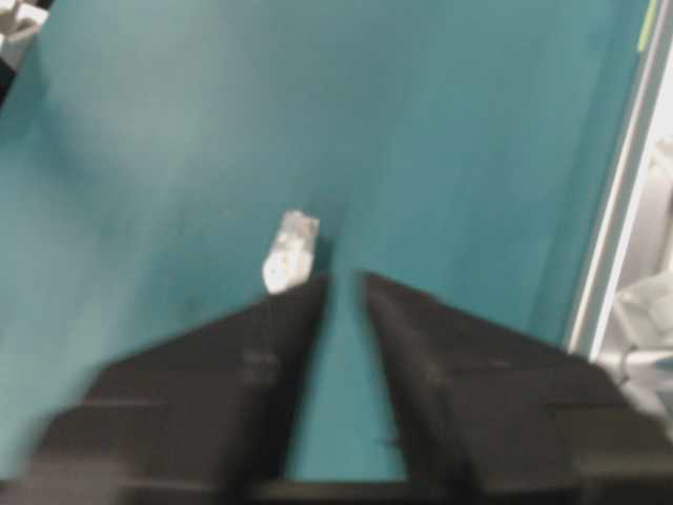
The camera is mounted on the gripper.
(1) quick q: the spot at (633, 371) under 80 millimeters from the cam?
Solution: no
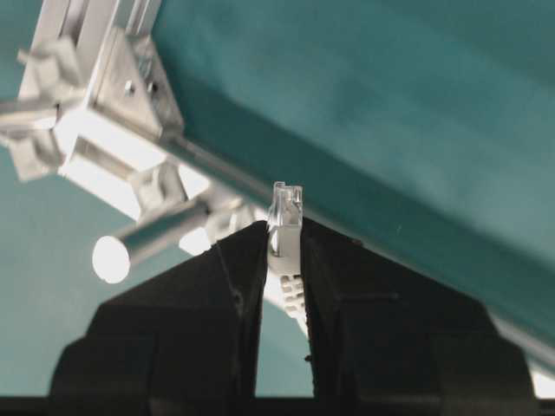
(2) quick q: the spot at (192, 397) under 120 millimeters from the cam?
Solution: yes
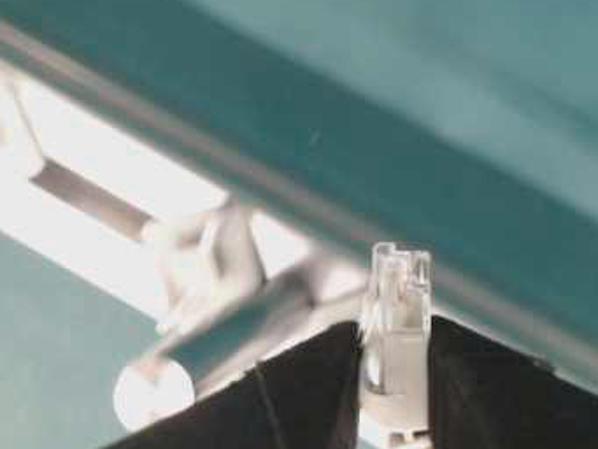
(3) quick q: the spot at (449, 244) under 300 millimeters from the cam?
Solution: yes
